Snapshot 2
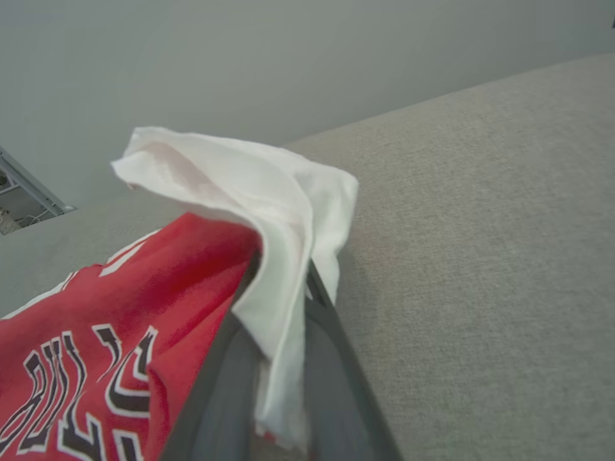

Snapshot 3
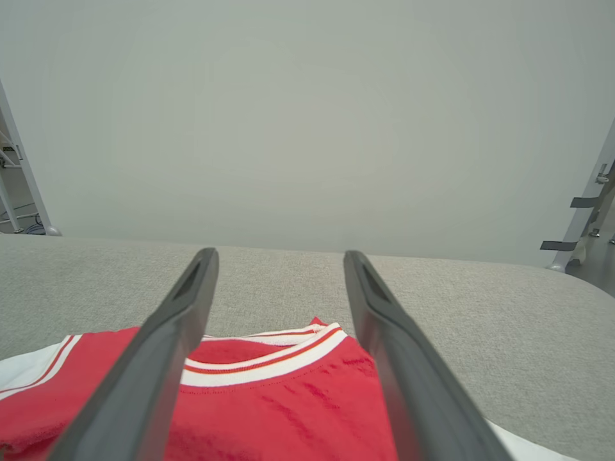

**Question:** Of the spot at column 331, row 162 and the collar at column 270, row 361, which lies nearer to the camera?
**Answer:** The collar at column 270, row 361

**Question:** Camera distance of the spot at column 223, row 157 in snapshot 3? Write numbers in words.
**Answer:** Sixty-two centimetres

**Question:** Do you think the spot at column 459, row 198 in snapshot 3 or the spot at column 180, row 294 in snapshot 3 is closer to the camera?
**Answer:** The spot at column 180, row 294 in snapshot 3

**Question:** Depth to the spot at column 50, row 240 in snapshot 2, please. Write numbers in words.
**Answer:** Thirty-seven centimetres

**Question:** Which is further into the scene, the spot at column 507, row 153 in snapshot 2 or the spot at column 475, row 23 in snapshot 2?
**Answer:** The spot at column 475, row 23 in snapshot 2

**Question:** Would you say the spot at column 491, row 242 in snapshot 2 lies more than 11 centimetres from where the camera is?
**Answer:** Yes

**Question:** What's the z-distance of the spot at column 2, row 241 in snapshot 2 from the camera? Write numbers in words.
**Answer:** Forty-four centimetres

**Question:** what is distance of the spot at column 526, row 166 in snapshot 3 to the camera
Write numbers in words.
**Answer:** Sixty centimetres

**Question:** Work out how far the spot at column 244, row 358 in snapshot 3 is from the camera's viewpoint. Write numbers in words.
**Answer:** Twenty-two centimetres

